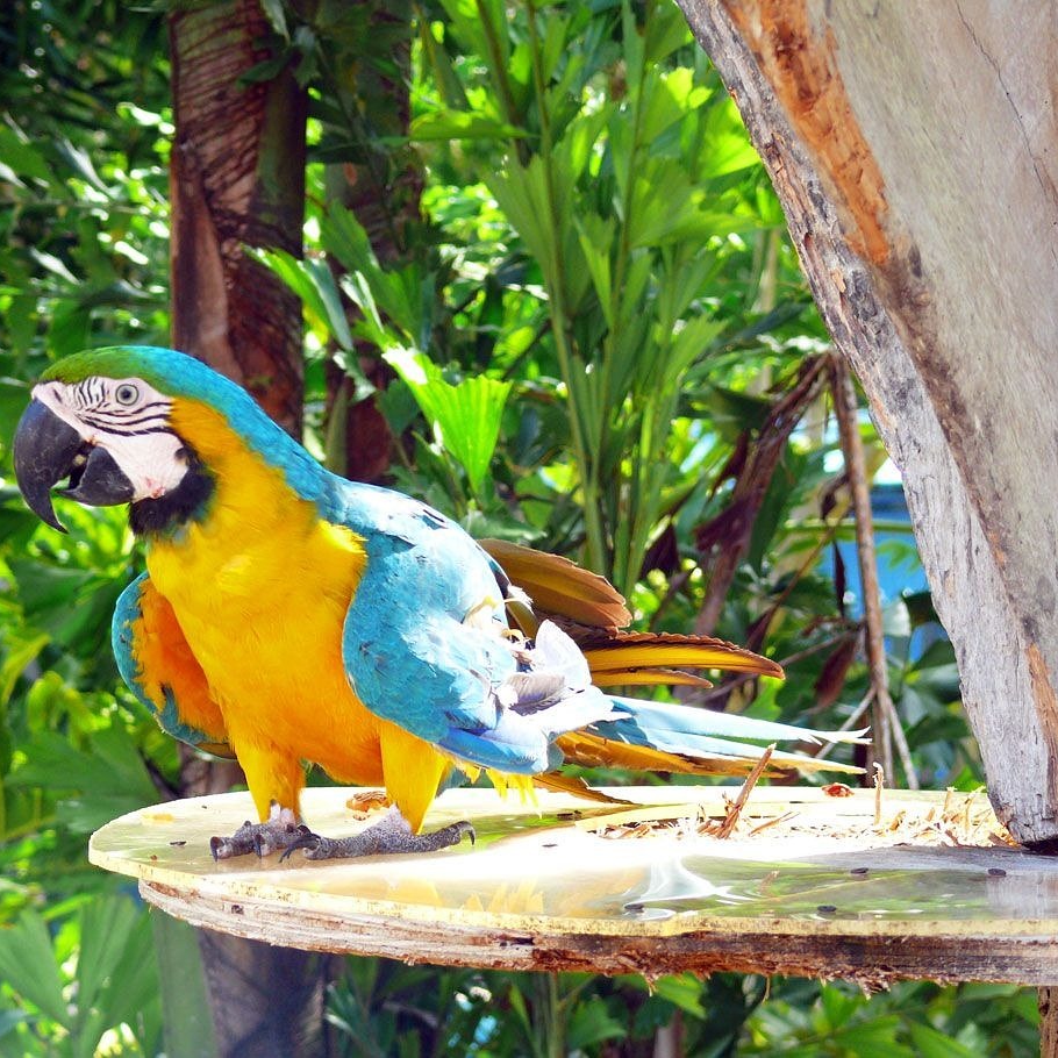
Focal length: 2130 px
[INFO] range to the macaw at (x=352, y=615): 1.7 m
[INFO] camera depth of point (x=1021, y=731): 1.7 m
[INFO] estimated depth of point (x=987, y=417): 1.6 m
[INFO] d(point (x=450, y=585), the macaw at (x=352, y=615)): 0.1 m
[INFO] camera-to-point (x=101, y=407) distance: 1.7 m
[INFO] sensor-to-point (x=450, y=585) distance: 1.7 m
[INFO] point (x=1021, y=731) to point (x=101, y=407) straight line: 0.8 m
